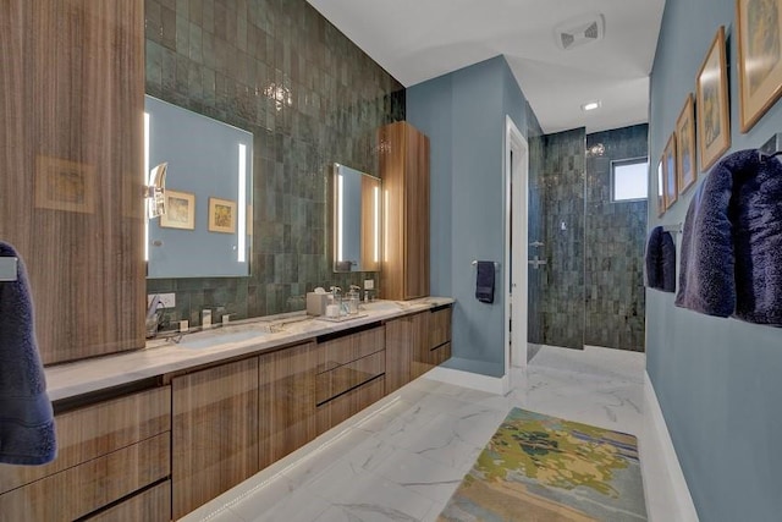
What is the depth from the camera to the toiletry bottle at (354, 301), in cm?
240.2
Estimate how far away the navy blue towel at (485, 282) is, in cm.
302.3
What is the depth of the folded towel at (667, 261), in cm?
166.4
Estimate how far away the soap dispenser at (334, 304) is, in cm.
225.0
